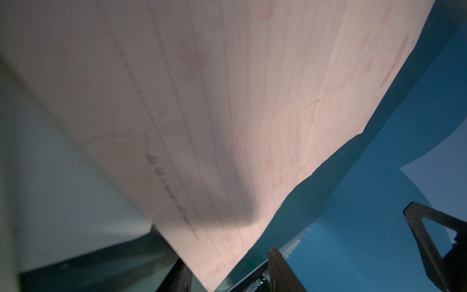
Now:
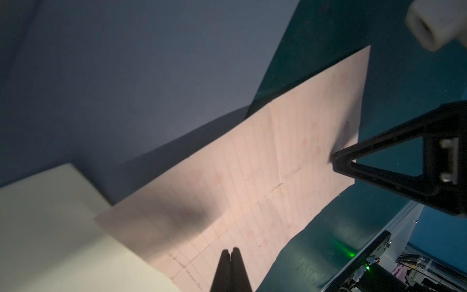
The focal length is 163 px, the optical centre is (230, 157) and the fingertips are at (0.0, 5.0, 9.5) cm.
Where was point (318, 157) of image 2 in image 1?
[364, 77]
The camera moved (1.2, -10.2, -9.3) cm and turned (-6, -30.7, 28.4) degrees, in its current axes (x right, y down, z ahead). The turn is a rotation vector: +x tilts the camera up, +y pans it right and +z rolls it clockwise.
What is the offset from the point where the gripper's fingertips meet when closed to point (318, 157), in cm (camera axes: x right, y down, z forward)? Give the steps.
Match in image 1: (364, 77)
Lens distortion: small
Without the rotation = (364, 77) rotated by (6, 30.7, -28.4) degrees = (534, -205)
Parallax in y = -205 − 157 = -362 px
Pixels from centre = -205 − 157 = -362 px
Depth = (focal length × move down − pixels from centre × move ahead) / parallax = (163 × (-10.2) − (-362) × (-9.3)) / (-362) = (-1662.6 − 3366.6) / (-362) = -5029.2 / (-362) = 13.9 cm
Right of the camera = (x − centre x) × depth / focal length = (318 − 230) × 13.9 / 163 = 7.5 cm
Down from the camera = (y − centre y) × depth / focal length = (157 − 157) × 13.9 / 163 = 0.0 cm
From the fingertips = (right, down, depth) − fingertips = (7.5, 0.0, 13.9) − (0.0, 5.0, 9.5) = (7.5, -5.0, 4.4) cm
If I closed now, would that point be between the fingertips? no
